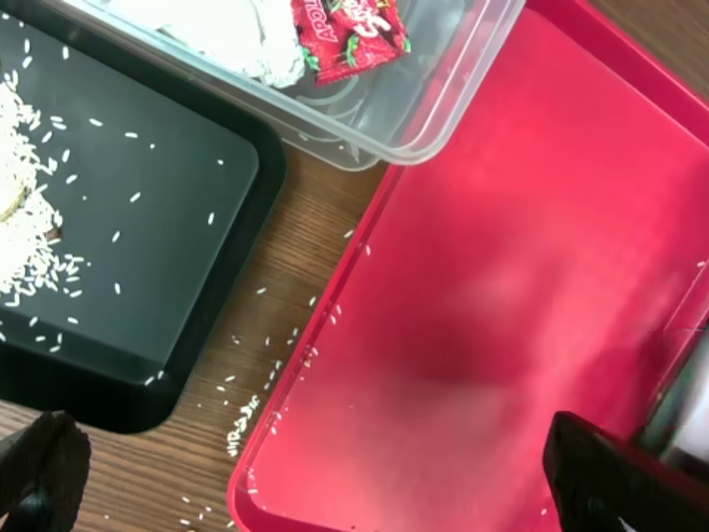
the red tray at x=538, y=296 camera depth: 14.2 in
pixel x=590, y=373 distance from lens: 15.5 in
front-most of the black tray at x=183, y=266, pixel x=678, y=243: the black tray at x=183, y=266
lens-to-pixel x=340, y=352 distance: 12.7 in
